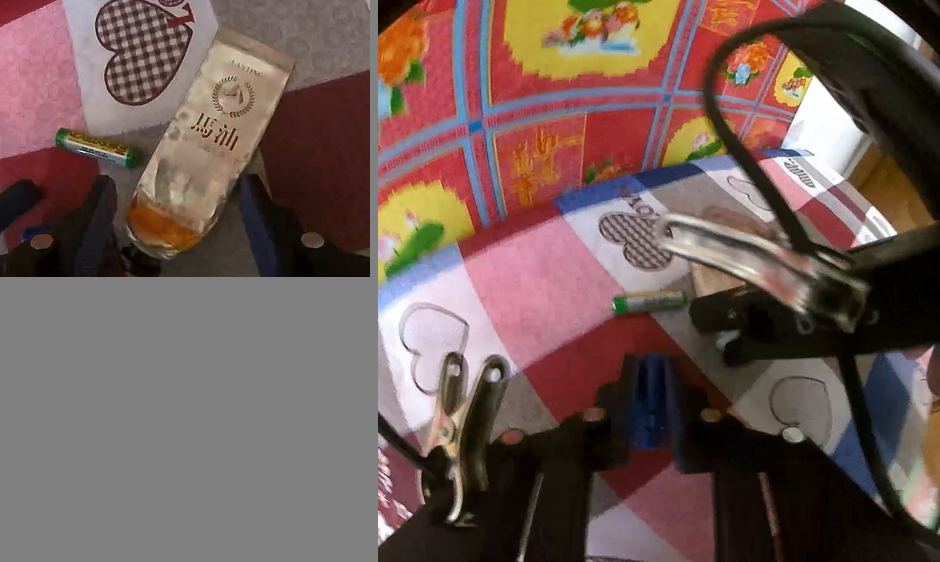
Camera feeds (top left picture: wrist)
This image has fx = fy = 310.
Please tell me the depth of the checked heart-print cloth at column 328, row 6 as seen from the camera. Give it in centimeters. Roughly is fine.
around 13 centimeters

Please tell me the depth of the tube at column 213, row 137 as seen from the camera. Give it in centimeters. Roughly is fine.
around 13 centimeters

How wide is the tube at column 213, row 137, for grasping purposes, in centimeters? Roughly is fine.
around 4 centimeters

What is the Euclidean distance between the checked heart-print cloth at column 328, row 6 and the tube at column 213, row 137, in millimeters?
around 83 millimeters

